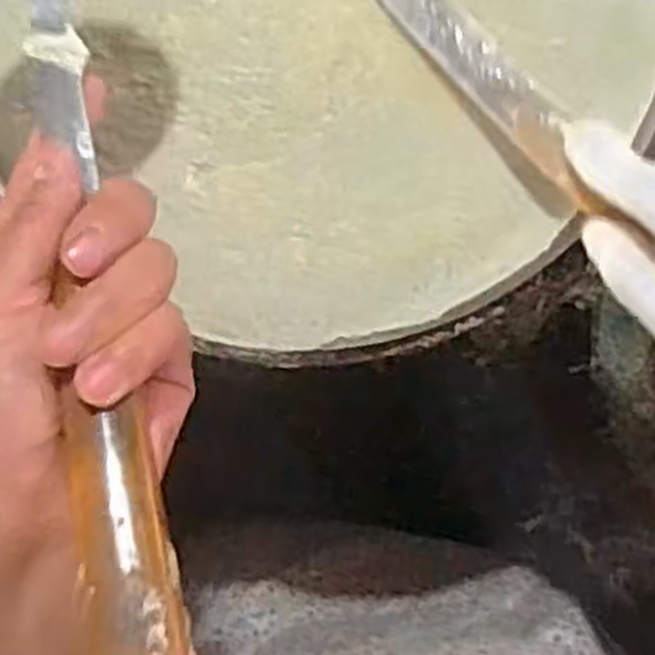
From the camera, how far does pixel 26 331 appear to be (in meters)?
0.28

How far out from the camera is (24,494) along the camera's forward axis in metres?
0.27

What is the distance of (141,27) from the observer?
18.75 inches

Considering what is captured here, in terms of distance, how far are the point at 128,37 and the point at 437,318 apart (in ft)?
0.69

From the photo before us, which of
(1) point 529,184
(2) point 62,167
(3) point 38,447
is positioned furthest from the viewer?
(1) point 529,184

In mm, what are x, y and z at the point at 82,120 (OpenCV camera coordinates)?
(-86, -73, 329)

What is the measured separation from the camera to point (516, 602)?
774mm

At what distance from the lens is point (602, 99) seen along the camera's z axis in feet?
1.53

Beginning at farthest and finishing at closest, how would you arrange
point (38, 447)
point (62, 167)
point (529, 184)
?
point (529, 184), point (62, 167), point (38, 447)

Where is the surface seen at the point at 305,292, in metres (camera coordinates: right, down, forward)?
(-0.012, -0.019, 0.488)

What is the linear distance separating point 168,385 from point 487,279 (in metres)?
0.22

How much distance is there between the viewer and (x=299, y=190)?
19.04 inches

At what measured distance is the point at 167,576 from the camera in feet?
0.87

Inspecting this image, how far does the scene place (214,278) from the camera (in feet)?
1.61

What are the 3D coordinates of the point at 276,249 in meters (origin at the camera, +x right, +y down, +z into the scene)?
(-0.026, -0.040, 0.486)

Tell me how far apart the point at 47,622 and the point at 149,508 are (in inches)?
1.88

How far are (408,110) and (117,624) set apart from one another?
0.30 m

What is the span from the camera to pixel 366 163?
481 mm

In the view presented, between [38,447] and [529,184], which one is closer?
[38,447]

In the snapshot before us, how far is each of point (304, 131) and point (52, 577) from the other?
0.27 metres

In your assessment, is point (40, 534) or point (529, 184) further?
point (529, 184)

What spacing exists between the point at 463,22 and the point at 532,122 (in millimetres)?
60
